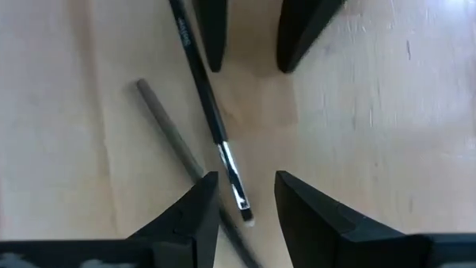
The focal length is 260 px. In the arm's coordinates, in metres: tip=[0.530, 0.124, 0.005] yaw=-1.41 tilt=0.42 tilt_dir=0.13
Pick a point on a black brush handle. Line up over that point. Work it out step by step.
Black brush handle: pixel (210, 108)
Going straight down, the gripper lands at: (250, 183)
Error right in the picture ~ -0.018 m
Error up in the picture ~ 0.033 m
Picture right, in the arm's axes = (cos(yaw), sin(yaw)) = (cos(-1.41), sin(-1.41)) = (0.160, -0.987)
Picture up, in the arm's axes = (-sin(yaw), cos(yaw)) = (0.987, 0.160)
Move = error right * picture right + error up * picture up = -0.018 * (0.160, -0.987) + 0.033 * (0.987, 0.160) = (0.030, 0.023) m
Target = tip + move = (0.530, 0.124) + (0.030, 0.023) = (0.560, 0.147) m
Length of the move = sqrt(0.030**2 + 0.023**2) = 0.038 m
Lined up already (within 0.02 m)? 0.038 >= 0.02, so no
